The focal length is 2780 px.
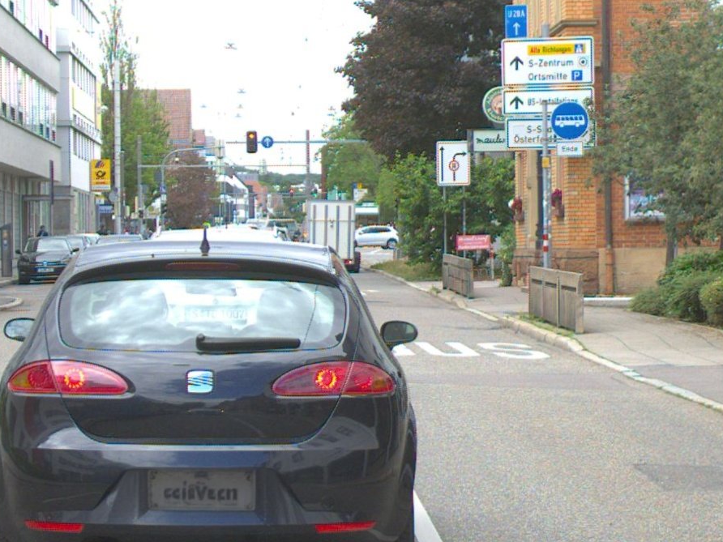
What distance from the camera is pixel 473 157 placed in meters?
74.2

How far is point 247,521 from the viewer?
10.4m

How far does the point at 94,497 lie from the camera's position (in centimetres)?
1035

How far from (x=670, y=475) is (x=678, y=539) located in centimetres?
363

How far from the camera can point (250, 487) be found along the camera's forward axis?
34.0 ft

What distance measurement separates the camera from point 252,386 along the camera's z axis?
1055 cm

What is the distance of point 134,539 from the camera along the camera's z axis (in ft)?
34.1

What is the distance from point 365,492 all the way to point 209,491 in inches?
22.9

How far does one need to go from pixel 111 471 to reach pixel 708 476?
777cm

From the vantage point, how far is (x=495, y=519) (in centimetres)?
1463

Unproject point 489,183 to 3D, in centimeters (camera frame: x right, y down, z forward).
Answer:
(343, -232, 7424)

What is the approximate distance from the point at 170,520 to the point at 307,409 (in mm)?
660

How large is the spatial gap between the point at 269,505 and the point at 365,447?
1.40ft

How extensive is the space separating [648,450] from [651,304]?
24.5 metres

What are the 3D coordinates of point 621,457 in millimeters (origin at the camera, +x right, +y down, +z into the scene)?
(1747, 1244, 18709)

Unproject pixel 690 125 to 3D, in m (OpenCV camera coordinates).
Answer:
(4.67, -2.05, 39.41)

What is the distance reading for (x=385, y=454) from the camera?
1051 cm

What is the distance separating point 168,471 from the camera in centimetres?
1034
